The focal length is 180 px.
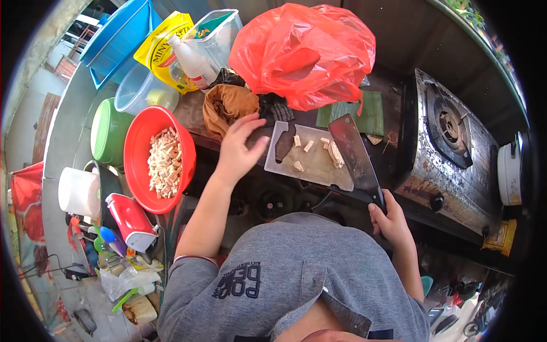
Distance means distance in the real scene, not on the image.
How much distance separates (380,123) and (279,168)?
0.312 meters

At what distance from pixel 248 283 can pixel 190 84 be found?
23.87 inches

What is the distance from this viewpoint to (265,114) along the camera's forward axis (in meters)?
0.469

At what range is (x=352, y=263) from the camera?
0.653ft

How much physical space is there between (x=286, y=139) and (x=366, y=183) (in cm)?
23.7

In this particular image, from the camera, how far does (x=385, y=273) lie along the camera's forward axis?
18.4 cm

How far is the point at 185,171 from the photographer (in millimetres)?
405

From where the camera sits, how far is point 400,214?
25.6 centimetres

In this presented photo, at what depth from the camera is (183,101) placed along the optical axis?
0.561m

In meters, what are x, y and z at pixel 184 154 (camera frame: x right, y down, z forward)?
(-0.202, -0.050, 0.398)

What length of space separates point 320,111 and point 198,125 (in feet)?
1.258

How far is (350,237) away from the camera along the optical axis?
234 mm

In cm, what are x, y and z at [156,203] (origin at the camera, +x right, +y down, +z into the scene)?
(-36.3, 9.7, 49.3)

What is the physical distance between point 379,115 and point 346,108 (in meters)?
0.101

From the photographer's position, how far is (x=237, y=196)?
1410 millimetres

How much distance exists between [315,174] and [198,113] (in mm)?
421

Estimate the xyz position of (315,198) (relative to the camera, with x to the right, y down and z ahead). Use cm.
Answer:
(35.4, 17.4, 123.2)

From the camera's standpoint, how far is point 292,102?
26.9 centimetres
